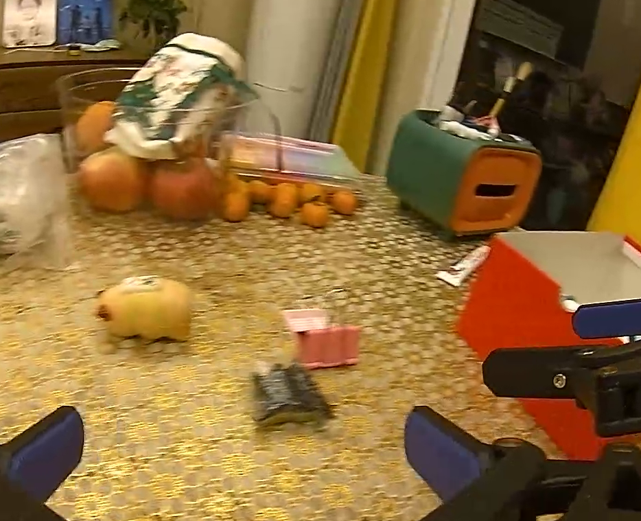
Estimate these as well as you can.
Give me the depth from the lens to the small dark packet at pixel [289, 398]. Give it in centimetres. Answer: 33.9
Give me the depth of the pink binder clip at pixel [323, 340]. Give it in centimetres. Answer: 39.8
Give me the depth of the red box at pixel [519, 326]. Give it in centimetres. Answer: 42.6
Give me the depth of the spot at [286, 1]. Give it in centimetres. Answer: 160.3
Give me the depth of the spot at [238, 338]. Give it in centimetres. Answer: 41.7
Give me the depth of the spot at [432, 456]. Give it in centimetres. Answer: 12.1
